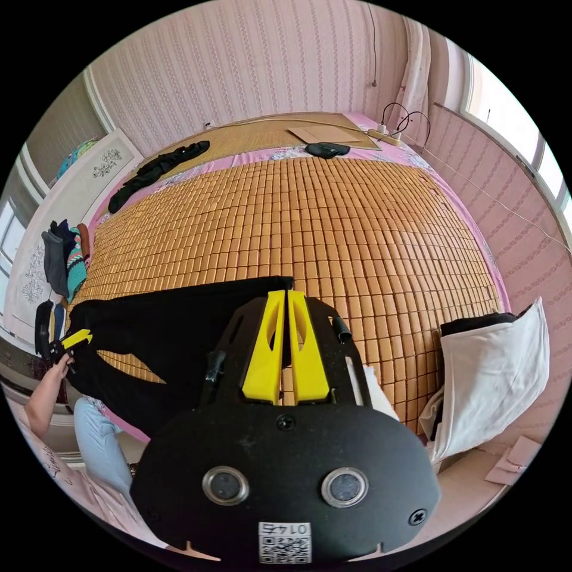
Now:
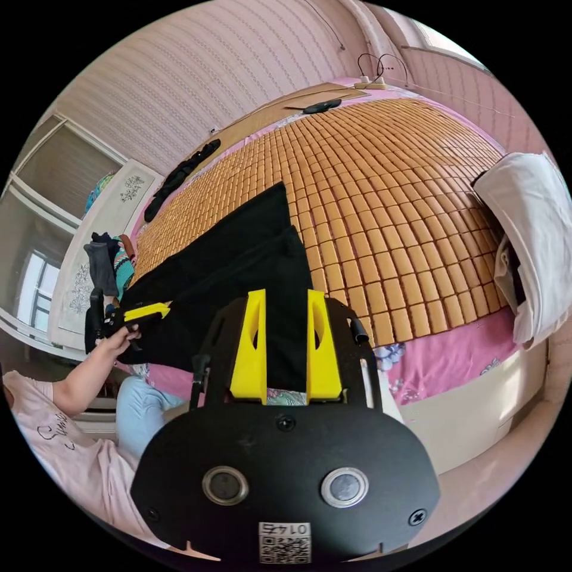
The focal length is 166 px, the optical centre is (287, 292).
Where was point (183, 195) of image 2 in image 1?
[151, 201]
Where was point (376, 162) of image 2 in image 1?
[362, 271]
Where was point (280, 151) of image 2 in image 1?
[266, 203]
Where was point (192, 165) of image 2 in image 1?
[171, 163]
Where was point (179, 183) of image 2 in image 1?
[152, 181]
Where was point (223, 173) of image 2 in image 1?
[198, 199]
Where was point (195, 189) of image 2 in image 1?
[165, 203]
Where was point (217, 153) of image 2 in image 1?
[200, 160]
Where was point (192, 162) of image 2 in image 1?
[172, 158]
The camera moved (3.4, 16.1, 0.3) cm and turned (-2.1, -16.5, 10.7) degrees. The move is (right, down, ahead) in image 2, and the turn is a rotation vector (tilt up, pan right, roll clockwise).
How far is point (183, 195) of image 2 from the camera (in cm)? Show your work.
Match in image 1: (151, 201)
Lens distortion: too large to triangulate
Depth by eye ≈ 61.3 cm
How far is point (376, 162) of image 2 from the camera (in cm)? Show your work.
Match in image 1: (362, 271)
Lens distortion: too large to triangulate
Depth by eye ≈ 22.5 cm
